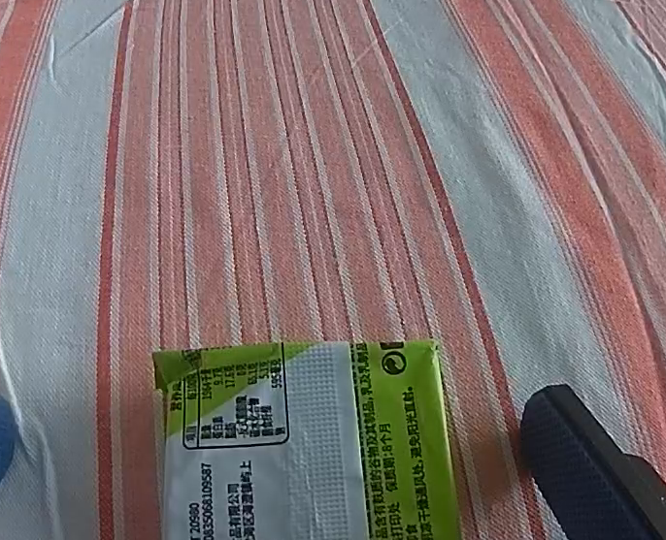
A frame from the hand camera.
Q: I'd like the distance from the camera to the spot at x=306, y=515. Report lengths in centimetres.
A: Approx. 9.3 cm
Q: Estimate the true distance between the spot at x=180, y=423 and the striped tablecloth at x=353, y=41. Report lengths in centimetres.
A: Approx. 13.0 cm
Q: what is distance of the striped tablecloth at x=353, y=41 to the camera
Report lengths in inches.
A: Approx. 7.0 in
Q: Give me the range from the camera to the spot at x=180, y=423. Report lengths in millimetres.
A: Approx. 100 mm
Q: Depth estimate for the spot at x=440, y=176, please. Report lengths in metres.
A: Approx. 0.152 m
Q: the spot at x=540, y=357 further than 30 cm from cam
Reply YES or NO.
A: NO
